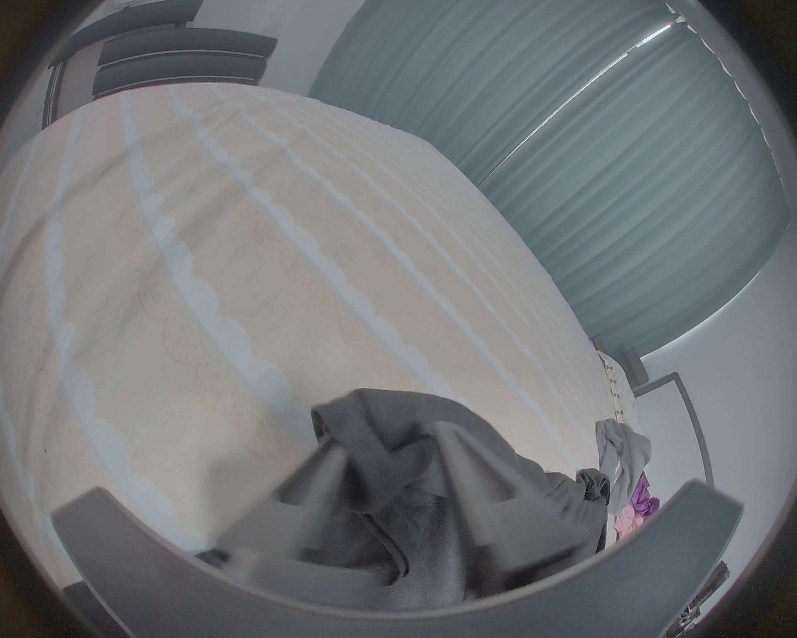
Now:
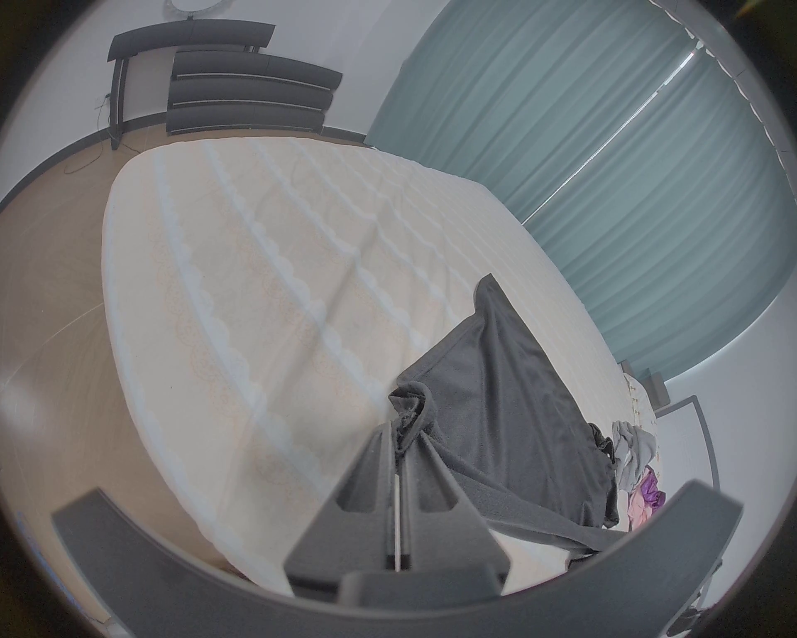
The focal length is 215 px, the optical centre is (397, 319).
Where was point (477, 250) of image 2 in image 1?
[363, 176]
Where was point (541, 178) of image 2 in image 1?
[498, 135]
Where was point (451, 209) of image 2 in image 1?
[339, 134]
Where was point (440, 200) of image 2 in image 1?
[324, 125]
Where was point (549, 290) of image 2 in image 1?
[504, 251]
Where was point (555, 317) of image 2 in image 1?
[512, 285]
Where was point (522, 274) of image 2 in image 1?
[458, 223]
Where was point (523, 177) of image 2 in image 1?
[477, 135]
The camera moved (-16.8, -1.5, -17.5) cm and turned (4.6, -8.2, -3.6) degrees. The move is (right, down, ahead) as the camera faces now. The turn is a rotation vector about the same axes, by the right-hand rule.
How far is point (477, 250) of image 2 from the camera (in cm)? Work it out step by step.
Match in image 1: (363, 176)
Lens distortion: too large to triangulate
Estimated depth ≈ 43.3 cm
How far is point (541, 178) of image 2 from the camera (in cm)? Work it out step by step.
Match in image 1: (498, 135)
Lens distortion: too large to triangulate
Estimated depth ≈ 106.5 cm
